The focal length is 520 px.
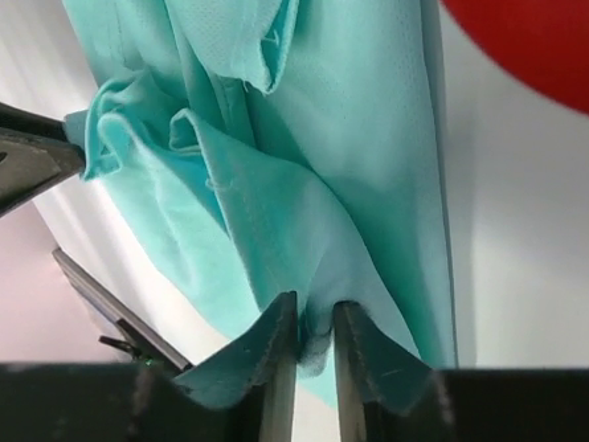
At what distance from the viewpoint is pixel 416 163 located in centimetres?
15.6

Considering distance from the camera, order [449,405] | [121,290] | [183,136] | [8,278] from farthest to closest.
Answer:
[8,278] → [121,290] → [183,136] → [449,405]

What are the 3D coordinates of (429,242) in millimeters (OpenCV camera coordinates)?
(44, 7, 173)

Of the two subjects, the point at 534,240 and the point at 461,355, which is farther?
the point at 461,355

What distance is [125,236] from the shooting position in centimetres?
46.9

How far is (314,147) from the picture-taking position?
0.181 meters

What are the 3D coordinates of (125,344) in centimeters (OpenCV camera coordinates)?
(-23.5, 16.6, 68.0)

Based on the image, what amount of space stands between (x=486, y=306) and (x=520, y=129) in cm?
7.3

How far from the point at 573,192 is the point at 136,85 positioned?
16.9cm

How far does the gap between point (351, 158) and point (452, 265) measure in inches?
2.15

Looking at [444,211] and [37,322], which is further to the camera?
[37,322]

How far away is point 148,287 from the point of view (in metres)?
0.512

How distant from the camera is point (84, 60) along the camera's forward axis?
12.14 inches

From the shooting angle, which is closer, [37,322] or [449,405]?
[449,405]

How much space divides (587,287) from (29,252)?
809mm

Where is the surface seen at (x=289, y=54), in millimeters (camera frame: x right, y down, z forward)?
(-4, -55, 165)

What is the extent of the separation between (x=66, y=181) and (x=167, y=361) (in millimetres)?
246

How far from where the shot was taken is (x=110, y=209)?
1.490 ft

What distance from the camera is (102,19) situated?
0.774ft

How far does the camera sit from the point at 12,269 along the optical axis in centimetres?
77.6

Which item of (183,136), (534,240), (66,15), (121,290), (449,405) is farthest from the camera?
(121,290)

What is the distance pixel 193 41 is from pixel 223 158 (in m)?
0.043

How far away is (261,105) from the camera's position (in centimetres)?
19.1
